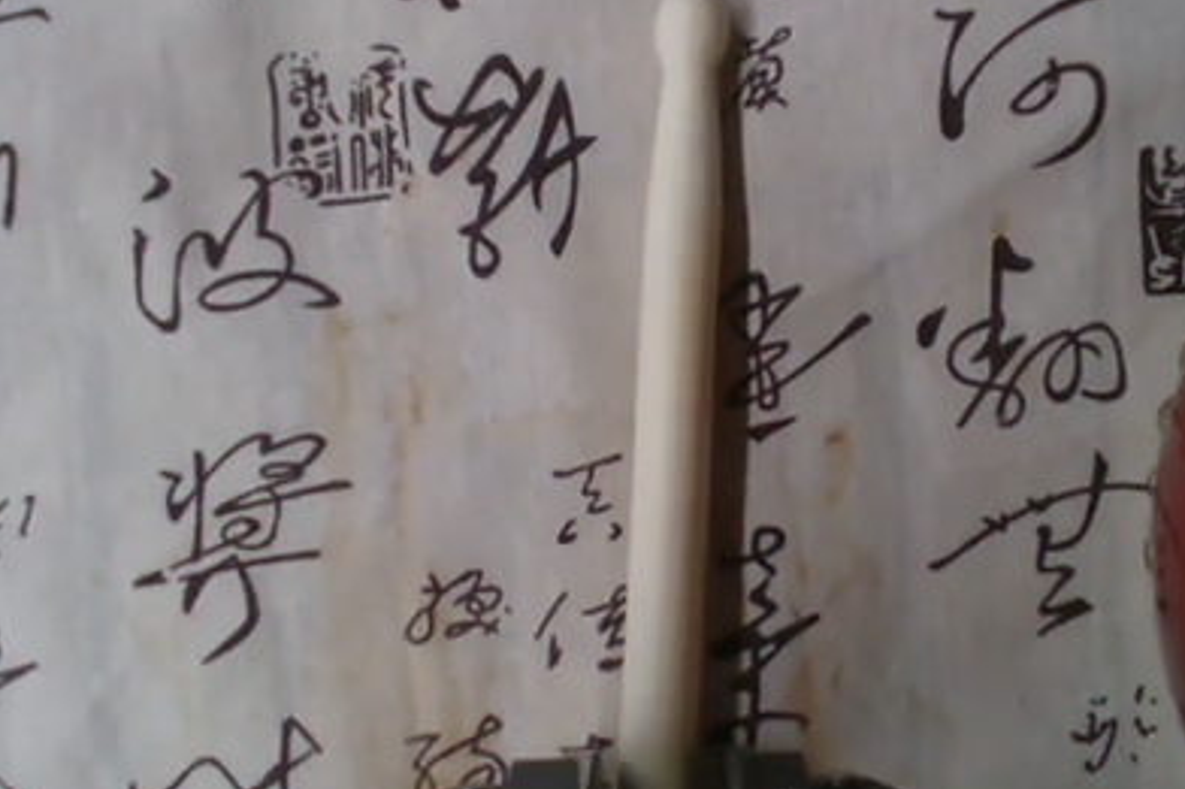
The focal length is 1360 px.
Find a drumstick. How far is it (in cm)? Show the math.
Pixel: (690, 22)
Opposite edges: (637, 401), (713, 405)
Size in the image = √((713 − 637)² + (405 − 401)²) = 76 px
Actual size ≈ 1.5 cm
Depth = focal length × actual size ÷ size in the image = 1360 × 1.5 ÷ 76 = 26.8 cm
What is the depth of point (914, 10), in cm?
26.4
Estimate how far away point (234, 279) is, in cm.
26.9
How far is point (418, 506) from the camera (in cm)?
26.8
